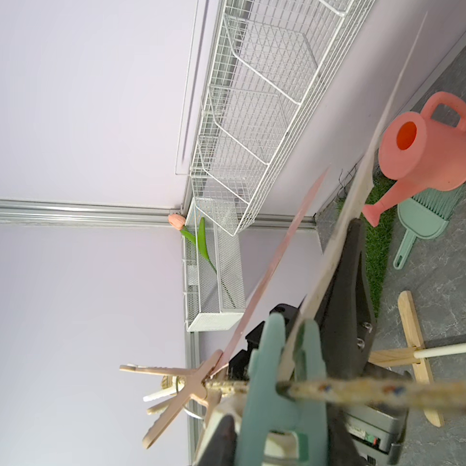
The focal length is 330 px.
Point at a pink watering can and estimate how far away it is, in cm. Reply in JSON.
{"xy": [426, 150], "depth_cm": 46.1}
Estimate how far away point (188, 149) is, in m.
0.695
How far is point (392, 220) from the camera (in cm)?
67.0
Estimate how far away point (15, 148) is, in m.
0.625
